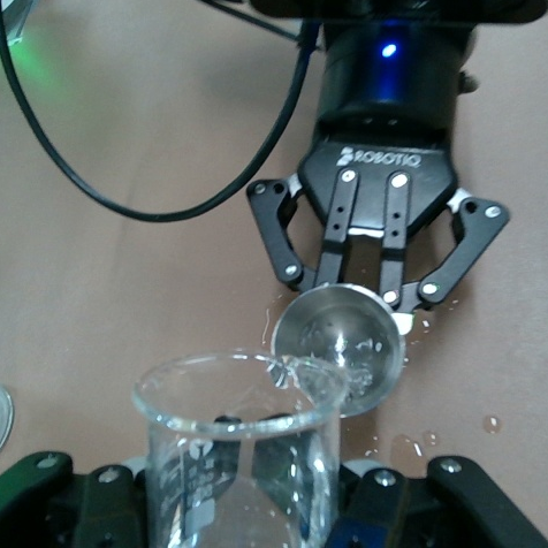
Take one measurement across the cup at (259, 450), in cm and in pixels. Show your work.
Actual size ≈ 4.7 cm
Edges: (149, 450), (339, 450)
Size in the image = 339 - 149 = 190 px
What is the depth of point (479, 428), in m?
0.255
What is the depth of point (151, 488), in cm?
10.0
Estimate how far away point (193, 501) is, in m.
0.096
